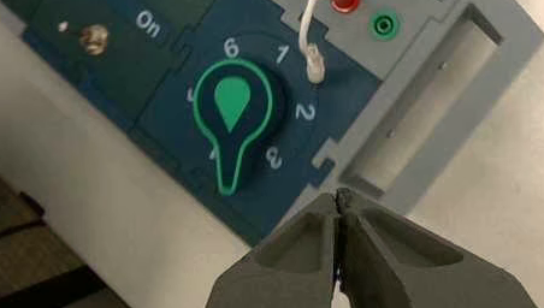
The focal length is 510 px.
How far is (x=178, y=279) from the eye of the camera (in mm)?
393

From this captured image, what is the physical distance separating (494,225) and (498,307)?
0.839 feet

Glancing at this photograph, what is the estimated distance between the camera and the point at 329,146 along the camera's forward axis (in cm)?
25.3

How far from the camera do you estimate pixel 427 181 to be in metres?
0.236

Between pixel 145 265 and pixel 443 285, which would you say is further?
pixel 145 265

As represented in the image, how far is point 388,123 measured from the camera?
258mm

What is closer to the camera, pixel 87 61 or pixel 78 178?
pixel 87 61

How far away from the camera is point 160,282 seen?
1.307 ft

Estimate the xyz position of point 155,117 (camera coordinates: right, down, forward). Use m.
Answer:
(-0.064, -0.021, 0.288)

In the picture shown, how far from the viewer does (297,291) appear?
0.081 meters

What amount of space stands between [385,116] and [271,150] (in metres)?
0.061

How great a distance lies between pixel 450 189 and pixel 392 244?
235 millimetres

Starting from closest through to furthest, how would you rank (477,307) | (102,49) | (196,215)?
(477,307), (102,49), (196,215)

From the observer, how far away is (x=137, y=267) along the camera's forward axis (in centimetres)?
40.6

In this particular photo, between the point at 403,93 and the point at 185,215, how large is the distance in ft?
0.676

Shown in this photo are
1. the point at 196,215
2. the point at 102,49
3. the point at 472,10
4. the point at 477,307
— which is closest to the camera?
the point at 477,307

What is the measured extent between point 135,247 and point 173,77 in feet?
0.571

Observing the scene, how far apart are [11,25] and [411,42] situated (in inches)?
9.59

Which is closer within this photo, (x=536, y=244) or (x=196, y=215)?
(x=536, y=244)

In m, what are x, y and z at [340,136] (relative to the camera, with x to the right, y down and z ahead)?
(0.034, -0.009, 0.251)

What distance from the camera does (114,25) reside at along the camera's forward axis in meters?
0.294

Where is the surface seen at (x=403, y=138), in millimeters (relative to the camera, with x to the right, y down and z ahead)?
(85, -10, 324)

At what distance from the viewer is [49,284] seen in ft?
1.933
